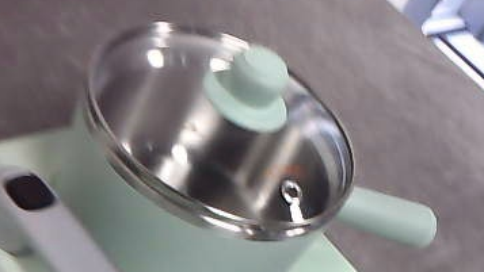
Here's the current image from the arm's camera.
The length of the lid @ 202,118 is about 15.5 cm.
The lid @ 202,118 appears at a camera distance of 33.1 cm.
